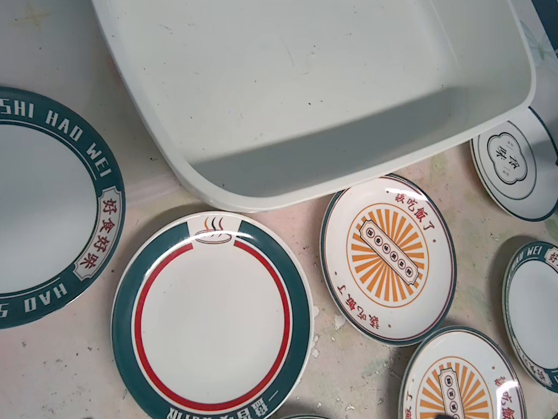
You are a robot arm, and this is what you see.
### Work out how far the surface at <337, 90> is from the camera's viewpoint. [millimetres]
around 422 mm

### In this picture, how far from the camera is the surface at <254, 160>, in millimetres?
around 359 mm

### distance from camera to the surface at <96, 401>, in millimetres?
around 258 mm

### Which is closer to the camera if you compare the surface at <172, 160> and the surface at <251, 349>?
the surface at <172, 160>

